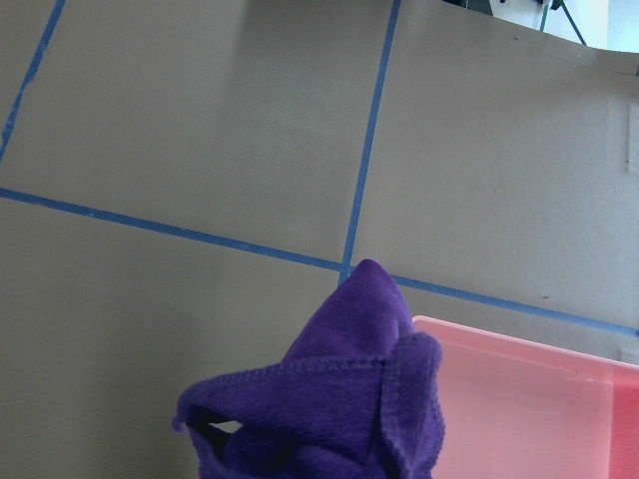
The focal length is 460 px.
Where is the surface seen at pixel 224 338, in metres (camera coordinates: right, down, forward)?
(-0.106, 0.111, 0.509)

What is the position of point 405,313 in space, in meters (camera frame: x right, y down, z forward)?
(0.042, 0.038, 0.230)

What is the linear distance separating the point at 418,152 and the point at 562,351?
0.287m

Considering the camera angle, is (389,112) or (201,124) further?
(389,112)

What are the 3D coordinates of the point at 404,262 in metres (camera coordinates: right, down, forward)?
(0.103, 0.030, 0.564)

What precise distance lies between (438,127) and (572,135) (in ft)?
0.651

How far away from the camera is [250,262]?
53.1cm

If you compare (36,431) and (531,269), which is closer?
(36,431)

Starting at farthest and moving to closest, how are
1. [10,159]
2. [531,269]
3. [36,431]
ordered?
[531,269] > [10,159] > [36,431]

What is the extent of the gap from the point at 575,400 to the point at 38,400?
603 mm

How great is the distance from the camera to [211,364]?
0.501 metres

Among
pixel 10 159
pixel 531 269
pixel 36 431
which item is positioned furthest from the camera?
pixel 531 269

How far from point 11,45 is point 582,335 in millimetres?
776

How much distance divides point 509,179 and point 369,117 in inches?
8.01

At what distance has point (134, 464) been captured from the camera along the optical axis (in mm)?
468

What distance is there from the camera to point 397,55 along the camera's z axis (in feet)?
2.041

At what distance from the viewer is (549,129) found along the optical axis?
25.17 inches

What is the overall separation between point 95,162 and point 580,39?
2.359ft

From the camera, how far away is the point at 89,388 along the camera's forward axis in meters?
0.475

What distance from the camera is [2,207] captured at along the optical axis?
49.7cm

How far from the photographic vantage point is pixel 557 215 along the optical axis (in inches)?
24.16

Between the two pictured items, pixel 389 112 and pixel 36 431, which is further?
pixel 389 112

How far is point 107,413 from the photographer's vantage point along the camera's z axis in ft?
1.553
